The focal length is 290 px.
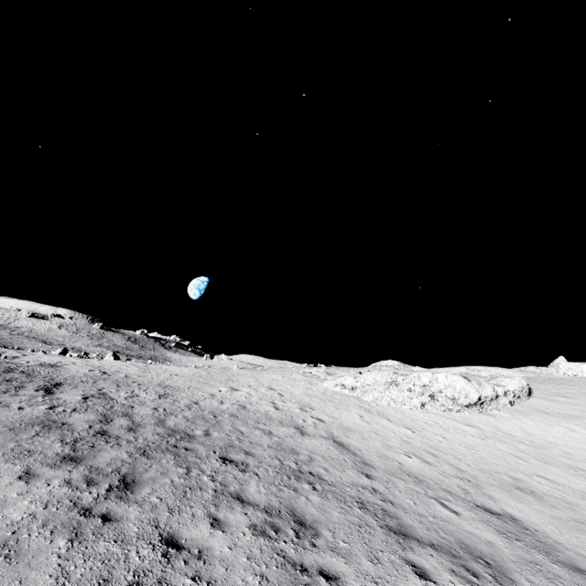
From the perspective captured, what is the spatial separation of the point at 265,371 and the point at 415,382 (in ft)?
57.1

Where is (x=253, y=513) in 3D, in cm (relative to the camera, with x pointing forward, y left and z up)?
(658, 89, -495)

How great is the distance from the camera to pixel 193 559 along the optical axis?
4.88 m

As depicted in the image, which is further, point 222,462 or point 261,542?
point 222,462

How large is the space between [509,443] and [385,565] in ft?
44.5

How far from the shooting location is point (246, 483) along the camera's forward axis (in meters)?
7.87

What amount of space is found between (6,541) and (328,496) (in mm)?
6670

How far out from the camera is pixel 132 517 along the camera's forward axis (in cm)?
558

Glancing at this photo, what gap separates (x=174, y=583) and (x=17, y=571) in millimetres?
2085

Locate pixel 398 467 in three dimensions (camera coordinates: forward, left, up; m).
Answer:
(11.23, -4.05, -6.68)

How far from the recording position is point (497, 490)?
1037 cm

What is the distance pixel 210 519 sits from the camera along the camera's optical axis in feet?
19.8

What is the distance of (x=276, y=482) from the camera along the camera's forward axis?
830cm

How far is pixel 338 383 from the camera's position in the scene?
24594 millimetres

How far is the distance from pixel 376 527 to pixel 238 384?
18.8 meters

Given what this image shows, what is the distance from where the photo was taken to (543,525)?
8586 millimetres

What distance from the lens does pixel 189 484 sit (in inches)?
285

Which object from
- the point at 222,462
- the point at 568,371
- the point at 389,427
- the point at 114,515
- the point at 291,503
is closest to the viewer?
the point at 114,515

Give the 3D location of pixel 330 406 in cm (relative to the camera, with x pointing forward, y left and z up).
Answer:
(1964, -249, -758)

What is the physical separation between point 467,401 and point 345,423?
903 centimetres

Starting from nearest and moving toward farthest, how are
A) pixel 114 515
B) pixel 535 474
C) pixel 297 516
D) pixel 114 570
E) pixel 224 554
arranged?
1. pixel 114 570
2. pixel 224 554
3. pixel 114 515
4. pixel 297 516
5. pixel 535 474

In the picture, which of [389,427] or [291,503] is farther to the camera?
[389,427]

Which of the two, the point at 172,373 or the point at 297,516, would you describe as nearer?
the point at 297,516
